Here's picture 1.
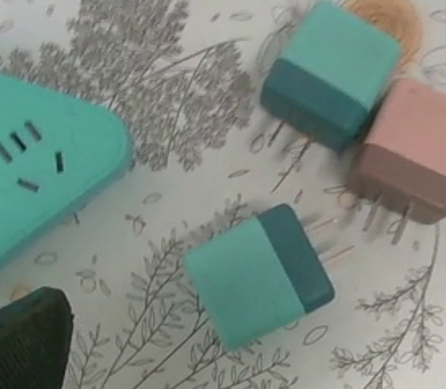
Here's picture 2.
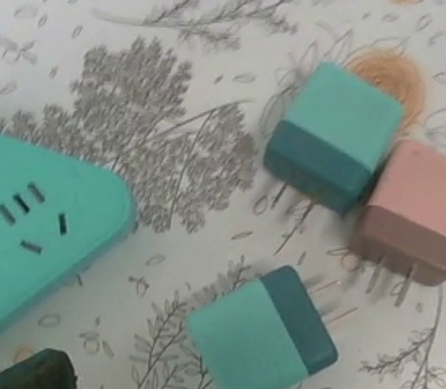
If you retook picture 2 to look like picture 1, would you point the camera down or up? Down
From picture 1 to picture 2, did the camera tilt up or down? Up
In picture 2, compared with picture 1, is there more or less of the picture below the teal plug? Less
